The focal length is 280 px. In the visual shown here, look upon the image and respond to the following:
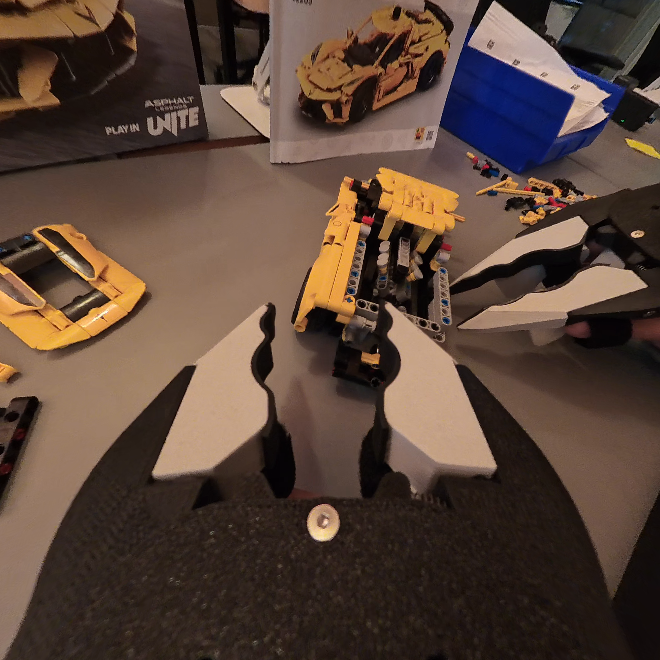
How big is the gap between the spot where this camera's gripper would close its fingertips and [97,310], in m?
0.152

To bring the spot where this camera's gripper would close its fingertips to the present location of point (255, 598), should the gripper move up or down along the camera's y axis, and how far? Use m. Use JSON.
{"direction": "down", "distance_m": 0.054}

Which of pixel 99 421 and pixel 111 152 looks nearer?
pixel 99 421

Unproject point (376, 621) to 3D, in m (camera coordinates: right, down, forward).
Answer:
(0.007, 0.041, 0.039)

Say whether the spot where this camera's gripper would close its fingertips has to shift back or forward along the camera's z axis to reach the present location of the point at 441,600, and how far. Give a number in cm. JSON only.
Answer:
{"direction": "back", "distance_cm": 11.1}

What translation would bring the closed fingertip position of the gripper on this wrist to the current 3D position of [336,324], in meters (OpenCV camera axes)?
(0.004, 0.011, 0.031)

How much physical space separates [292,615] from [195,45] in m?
2.069

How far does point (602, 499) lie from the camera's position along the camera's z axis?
17.7cm

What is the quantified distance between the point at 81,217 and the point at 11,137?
8.4 centimetres

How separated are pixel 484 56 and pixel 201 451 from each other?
0.585 meters

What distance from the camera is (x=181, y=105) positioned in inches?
11.28

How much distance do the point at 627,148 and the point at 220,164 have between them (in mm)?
878

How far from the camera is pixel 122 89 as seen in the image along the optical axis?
9.85 inches

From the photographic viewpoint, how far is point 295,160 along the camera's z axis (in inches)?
13.05

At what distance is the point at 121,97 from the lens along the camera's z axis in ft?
0.831

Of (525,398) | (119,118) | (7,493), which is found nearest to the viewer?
(7,493)

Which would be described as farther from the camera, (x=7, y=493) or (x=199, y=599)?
(x=7, y=493)

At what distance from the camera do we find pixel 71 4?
204 mm

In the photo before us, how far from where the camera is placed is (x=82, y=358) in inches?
6.61

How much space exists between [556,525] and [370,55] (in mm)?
408

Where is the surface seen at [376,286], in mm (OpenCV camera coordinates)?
(33, -31, 195)

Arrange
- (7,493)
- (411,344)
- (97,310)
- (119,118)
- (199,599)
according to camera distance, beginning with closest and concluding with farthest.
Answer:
(199,599), (411,344), (7,493), (97,310), (119,118)

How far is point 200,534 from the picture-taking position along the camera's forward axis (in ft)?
0.157

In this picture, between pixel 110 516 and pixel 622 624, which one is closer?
pixel 110 516

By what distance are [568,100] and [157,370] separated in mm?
543

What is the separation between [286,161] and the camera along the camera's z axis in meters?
0.327

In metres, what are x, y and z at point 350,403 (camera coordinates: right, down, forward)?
(0.013, 0.048, 0.183)
